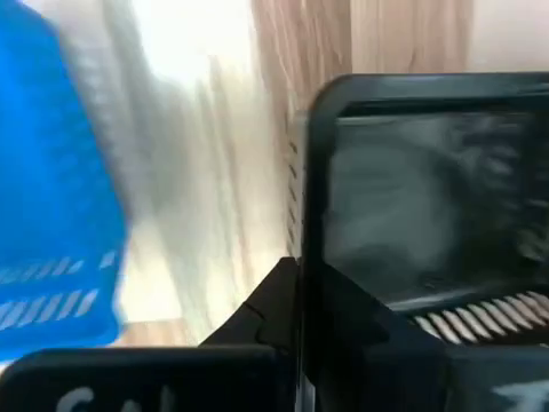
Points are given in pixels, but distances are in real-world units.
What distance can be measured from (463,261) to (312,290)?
108mm

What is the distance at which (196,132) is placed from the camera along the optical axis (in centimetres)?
15.3

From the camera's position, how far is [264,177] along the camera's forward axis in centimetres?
16.2

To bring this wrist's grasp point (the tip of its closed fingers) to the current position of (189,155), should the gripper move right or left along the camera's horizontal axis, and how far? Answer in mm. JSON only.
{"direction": "left", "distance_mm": 43}

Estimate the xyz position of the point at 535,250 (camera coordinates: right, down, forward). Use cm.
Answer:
(11.7, 2.0, 16.7)

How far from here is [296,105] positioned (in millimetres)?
151

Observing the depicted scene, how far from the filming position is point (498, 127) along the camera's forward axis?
14.7 cm

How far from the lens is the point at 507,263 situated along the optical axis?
0.551ft

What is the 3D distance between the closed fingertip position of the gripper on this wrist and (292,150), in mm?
65

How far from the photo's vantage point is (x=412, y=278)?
0.527 ft

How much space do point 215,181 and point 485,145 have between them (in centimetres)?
11.1

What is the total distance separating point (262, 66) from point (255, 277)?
0.096 meters

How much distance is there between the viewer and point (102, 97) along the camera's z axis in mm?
146

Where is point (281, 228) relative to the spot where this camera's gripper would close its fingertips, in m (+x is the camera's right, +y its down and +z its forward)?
(-0.004, -0.010, 0.061)

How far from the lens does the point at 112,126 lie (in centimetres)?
15.1

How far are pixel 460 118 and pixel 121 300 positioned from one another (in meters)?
0.174

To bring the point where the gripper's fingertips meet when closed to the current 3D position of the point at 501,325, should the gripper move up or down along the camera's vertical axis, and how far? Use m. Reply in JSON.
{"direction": "down", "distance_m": 0.029}

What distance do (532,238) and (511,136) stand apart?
5.0cm

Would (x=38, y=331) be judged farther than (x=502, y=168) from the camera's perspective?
No

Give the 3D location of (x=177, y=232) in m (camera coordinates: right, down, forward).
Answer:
(-0.045, 0.012, 0.170)

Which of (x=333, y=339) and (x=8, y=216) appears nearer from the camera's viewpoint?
(x=333, y=339)

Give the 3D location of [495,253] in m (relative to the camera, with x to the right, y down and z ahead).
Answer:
(0.098, 0.021, 0.166)

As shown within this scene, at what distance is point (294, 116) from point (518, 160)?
93 mm

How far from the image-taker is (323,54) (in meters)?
0.144

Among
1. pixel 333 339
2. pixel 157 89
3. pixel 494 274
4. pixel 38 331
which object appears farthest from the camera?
pixel 494 274

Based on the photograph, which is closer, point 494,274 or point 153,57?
point 153,57

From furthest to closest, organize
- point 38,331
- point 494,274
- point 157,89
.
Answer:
point 494,274 > point 157,89 > point 38,331
